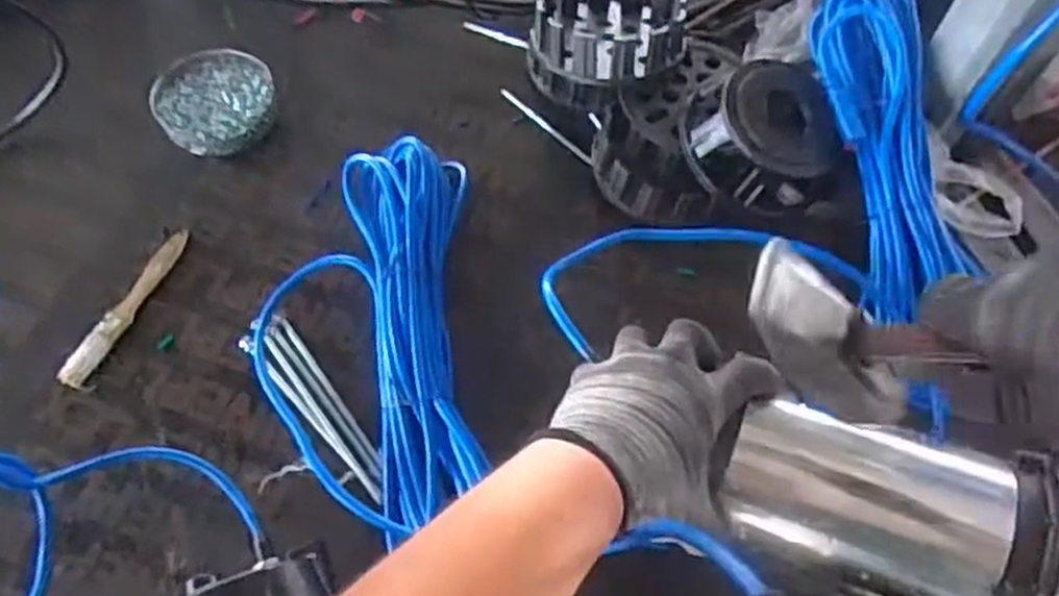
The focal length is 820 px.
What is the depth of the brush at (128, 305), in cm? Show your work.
Edge pixels: (182, 229), (67, 386)
Physical span across the view ≈ 16.2 cm
Span in pixels = √((182 − 67)² + (386 − 229)²) = 195 px
Depth = focal length × physical span / span in pixels = 820 × 16.2 / 195 = 68.1 cm
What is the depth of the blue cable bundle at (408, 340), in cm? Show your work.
Edge pixels: (363, 152), (390, 549)
Physical span across the view ≈ 31.3 cm
Span in pixels = √((390 − 363)² + (549 − 152)²) = 398 px
Depth = focal length × physical span / span in pixels = 820 × 31.3 / 398 = 64.5 cm
